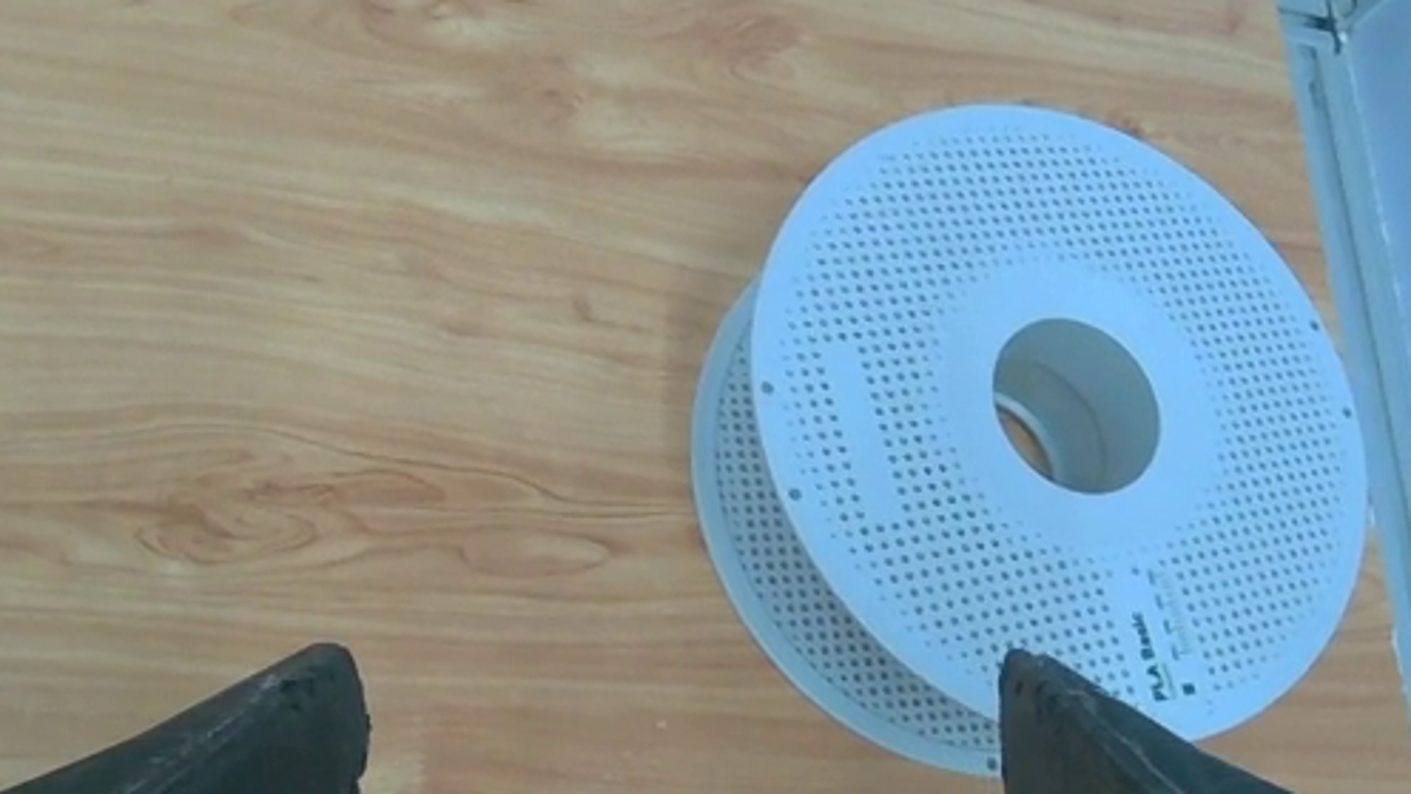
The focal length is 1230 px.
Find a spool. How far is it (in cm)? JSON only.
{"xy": [1002, 510], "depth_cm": 33.2}
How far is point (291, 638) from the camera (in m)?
0.33
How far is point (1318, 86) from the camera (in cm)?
55.0
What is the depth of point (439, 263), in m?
0.38
